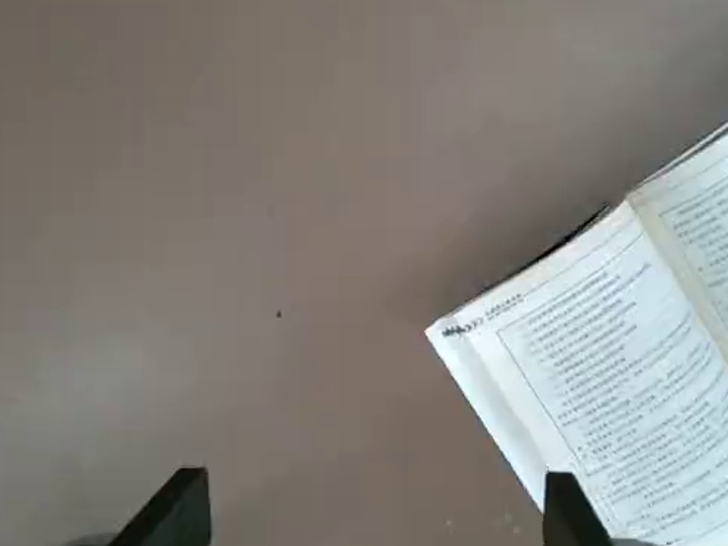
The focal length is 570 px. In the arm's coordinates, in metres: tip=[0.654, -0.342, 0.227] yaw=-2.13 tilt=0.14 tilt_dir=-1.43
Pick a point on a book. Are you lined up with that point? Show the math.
Book: pixel (680, 358)
Spot straight below the gripper: (368, 356)
Gap right in the image ≈ 0.200 m
Gap up in the image ≈ -0.001 m
Image right, in the arm's axes = (cos(yaw), sin(yaw)) = (cos(-2.13), sin(-2.13)) = (-0.531, -0.848)
Image up, in the arm's axes = (-sin(yaw), cos(yaw)) = (0.848, -0.531)
Move = gap right × image right + gap up × image up = 0.200 × (-0.531, -0.848) + (-0.001) × (0.848, -0.531) = (-0.107, -0.169) m
Target = tip + move = (0.654, -0.342) + (-0.107, -0.169) = (0.547, -0.511) m
Distance to move = √((-0.107)² + (-0.169)²) = 0.200 m
Lined up (within 0.02 m)? 0.200 ≥ 0.02, so no
